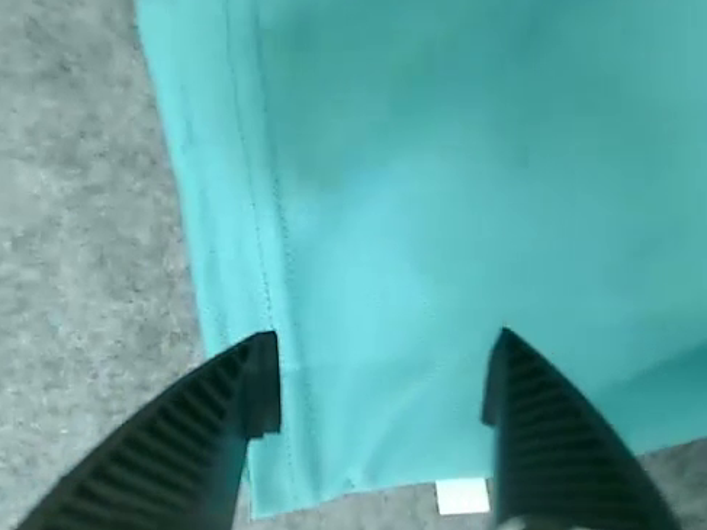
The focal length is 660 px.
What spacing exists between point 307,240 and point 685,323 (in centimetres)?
9.6

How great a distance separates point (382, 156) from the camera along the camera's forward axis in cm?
15.5

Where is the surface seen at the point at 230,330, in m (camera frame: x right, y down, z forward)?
(-0.031, 0.017, 0.166)

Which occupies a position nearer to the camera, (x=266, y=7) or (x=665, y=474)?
(x=266, y=7)

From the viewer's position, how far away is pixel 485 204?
6.29 inches

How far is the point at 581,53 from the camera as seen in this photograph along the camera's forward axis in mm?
152

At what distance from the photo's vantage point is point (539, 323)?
0.538 ft

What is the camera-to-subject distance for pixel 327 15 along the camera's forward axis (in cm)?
14.4

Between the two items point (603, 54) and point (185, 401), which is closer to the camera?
point (185, 401)

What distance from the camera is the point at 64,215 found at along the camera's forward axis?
16.2 centimetres

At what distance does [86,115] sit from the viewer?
0.153 metres

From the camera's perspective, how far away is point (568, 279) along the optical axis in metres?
0.165

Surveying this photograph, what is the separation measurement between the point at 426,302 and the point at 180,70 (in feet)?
0.264

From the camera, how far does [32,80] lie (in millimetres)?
149

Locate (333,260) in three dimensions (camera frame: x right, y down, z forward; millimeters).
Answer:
(-5, -1, 161)

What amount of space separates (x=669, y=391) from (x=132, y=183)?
0.474 feet

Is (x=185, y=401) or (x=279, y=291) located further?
(x=279, y=291)

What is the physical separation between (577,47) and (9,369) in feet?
0.549

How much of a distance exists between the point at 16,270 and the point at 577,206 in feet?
0.464

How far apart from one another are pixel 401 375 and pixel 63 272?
91 millimetres

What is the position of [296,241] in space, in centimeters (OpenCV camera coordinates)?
(-1.4, -0.6, 15.8)
